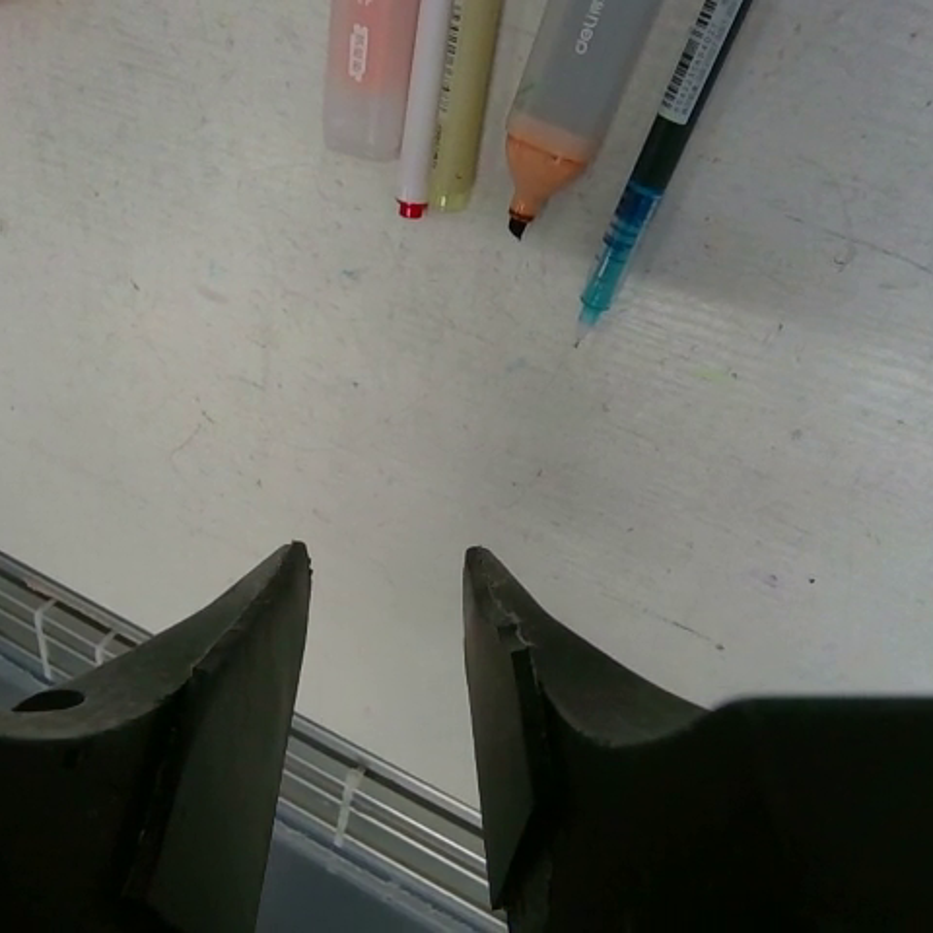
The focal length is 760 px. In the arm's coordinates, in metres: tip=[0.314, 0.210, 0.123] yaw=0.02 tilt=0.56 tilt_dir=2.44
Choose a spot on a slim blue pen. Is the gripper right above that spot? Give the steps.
Slim blue pen: pixel (712, 37)
Spot straight below the gripper: (549, 372)
Error right in the picture ≈ 0.033 m
Error up in the picture ≈ 0.090 m
Picture right, in the arm's axes = (cos(yaw), sin(yaw)) = (cos(0.02), sin(0.02)) = (1.000, 0.020)
Picture up, in the arm's axes = (-sin(yaw), cos(yaw)) = (-0.020, 1.000)
Move = error right × picture right + error up × picture up = 0.033 × (1.000, 0.020) + 0.090 × (-0.020, 1.000) = (0.031, 0.091) m
Target = tip + move = (0.314, 0.210) + (0.031, 0.091) = (0.345, 0.301) m
Distance to move = √(0.031² + 0.091²) = 0.096 m
Lined up (within 0.02 m)? 0.096 ≥ 0.02, so no
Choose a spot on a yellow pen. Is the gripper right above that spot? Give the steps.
Yellow pen: pixel (465, 125)
Spot straight below the gripper: (549, 372)
Error right in the picture ≈ -0.026 m
Error up in the picture ≈ 0.070 m
Picture right, in the arm's axes = (cos(yaw), sin(yaw)) = (cos(0.02), sin(0.02)) = (1.000, 0.020)
Picture up, in the arm's axes = (-sin(yaw), cos(yaw)) = (-0.020, 1.000)
Move = error right × picture right + error up × picture up = -0.026 × (1.000, 0.020) + 0.070 × (-0.020, 1.000) = (-0.027, 0.069) m
Target = tip + move = (0.314, 0.210) + (-0.027, 0.069) = (0.287, 0.279) m
Distance to move = √((-0.027)² + 0.069²) = 0.074 m
Lined up (within 0.02 m)? 0.074 ≥ 0.02, so no
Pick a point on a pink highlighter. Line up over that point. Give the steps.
Pink highlighter: pixel (370, 30)
Spot straight below the gripper: (549, 372)
Error right in the picture ≈ -0.050 m
Error up in the picture ≈ 0.092 m
Picture right, in the arm's axes = (cos(yaw), sin(yaw)) = (cos(0.02), sin(0.02)) = (1.000, 0.020)
Picture up, in the arm's axes = (-sin(yaw), cos(yaw)) = (-0.020, 1.000)
Move = error right × picture right + error up × picture up = -0.050 × (1.000, 0.020) + 0.092 × (-0.020, 1.000) = (-0.052, 0.091) m
Target = tip + move = (0.314, 0.210) + (-0.052, 0.091) = (0.262, 0.301) m
Distance to move = √((-0.052)² + 0.091²) = 0.105 m
Lined up to begin with (within 0.02 m)? 0.105 ≥ 0.02, so no
